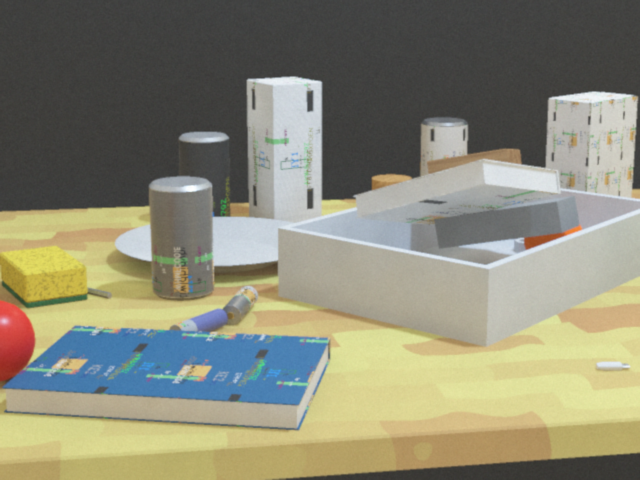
Of the book at <458, 192> and the point at <315, 179>, the one sitting further away is the point at <315, 179>.
Of the point at <143, 11> and the point at <171, 179>, the one sitting further away is the point at <143, 11>.
Of the point at <163, 342> and the can at <181, 238>, the one sitting further away is the can at <181, 238>.
Of the point at <618, 478> and the battery at <203, 322>, the one sitting further away is the point at <618, 478>.
Of the point at <356, 311> and the point at <290, 12>, the one sitting further away is the point at <290, 12>.
The 3D distance between the can at <181, 238> and the battery at <203, 322> comes to 0.13m.
